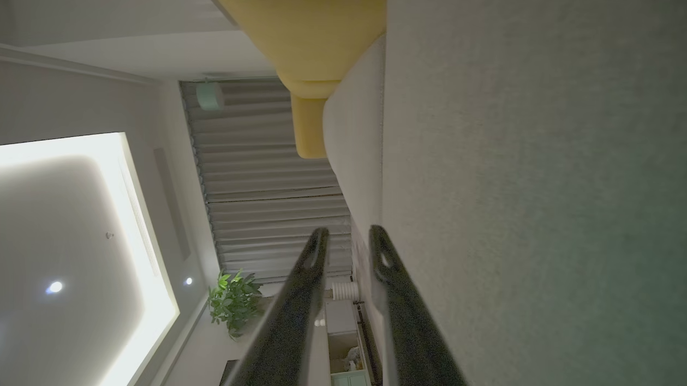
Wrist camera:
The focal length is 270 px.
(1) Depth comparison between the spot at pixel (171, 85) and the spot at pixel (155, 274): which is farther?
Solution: spot at pixel (171, 85)
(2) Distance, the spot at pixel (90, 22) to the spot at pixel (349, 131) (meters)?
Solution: 1.80
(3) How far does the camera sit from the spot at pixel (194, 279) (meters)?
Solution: 3.76
